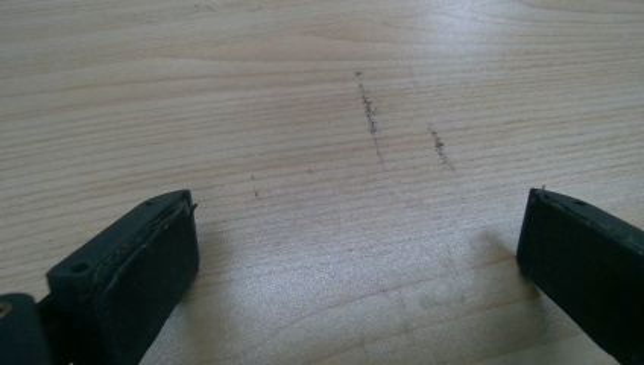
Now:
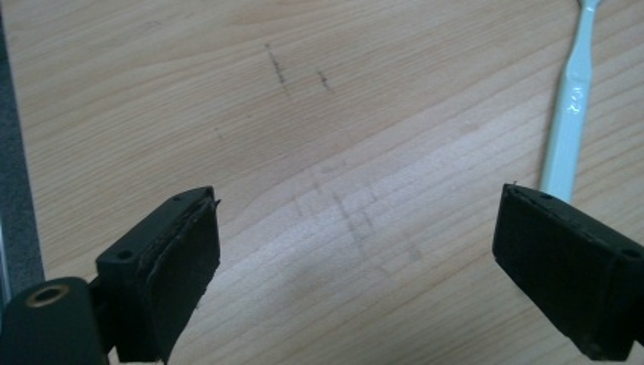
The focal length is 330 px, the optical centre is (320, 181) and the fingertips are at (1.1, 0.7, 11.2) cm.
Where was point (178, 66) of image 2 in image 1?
[221, 69]
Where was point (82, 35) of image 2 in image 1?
[104, 0]
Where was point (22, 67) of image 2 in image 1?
[6, 19]
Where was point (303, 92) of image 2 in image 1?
[403, 155]
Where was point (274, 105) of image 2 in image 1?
[354, 164]
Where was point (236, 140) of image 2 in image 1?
[281, 206]
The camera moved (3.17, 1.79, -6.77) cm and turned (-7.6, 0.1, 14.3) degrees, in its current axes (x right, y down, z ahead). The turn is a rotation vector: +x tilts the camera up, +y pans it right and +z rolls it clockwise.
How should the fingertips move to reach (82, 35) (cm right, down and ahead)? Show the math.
Same point in image 1: (104, 0)
Lens distortion: small
Corrected for the turn = (104, 0) rotated by (7.6, -0.1, -14.3) degrees = (40, 5)
Parallax in x = 40 - 82 = -42 px
Pixels from centre = 40 - 320 = -280 px
Depth = (focal length * move right - pixels from centre * move ahead) / parallax = (330 * 3.17 - (-280) * (-6.77)) / (-42) = (1046.1 - 1895.6) / (-42) = -849.5 / (-42) = 20.2 cm
Right of the camera ~ -14.7 cm
Down from the camera ~ -9.1 cm
From the fingertips = (right, down, depth) - fingertips = (-14.7, -9.1, 20.2) - (1.1, 0.7, 11.2) = (-15.8, -9.8, 9.0) cm
If I closed now, would that point be between the fingertips? no
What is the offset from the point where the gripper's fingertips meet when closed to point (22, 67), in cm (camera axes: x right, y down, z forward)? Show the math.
Same point in image 1: (6, 19)
Lens distortion: small
Corrected for the turn = (6, 19) rotated by (7.6, -0.1, -14.3) degrees = (-52, 52)
Parallax in x = -52 - 22 = -74 px
Pixels from centre = -52 - 320 = -372 px
Depth = (focal length * move right - pixels from centre * move ahead) / parallax = (330 * 3.17 - (-372) * (-6.77)) / (-74) = (1046.1 - 2518.44) / (-74) = -1472.34 / (-74) = 19.9 cm
Right of the camera ~ -18.2 cm
Down from the camera ~ -7.0 cm
From the fingertips = (right, down, depth) - fingertips = (-18.2, -7.0, 19.9) - (1.1, 0.7, 11.2) = (-19.3, -7.7, 8.7) cm
If I closed now, would that point be between the fingertips? no
